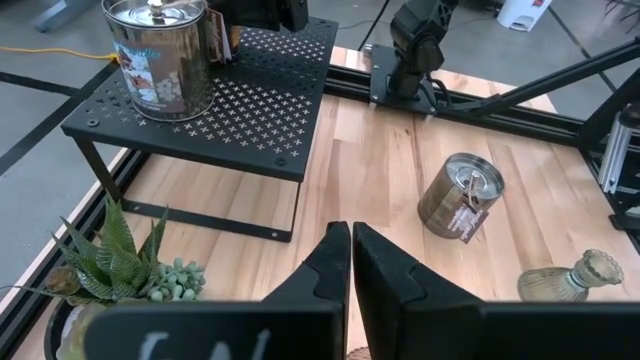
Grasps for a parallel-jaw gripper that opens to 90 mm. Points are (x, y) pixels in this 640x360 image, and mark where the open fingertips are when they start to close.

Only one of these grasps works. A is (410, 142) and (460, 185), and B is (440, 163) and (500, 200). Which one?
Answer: B

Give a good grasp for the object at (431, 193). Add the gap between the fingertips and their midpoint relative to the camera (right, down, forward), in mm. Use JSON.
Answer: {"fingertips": [[429, 173], [491, 216]], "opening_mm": 90, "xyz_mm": [172, 14, 406]}

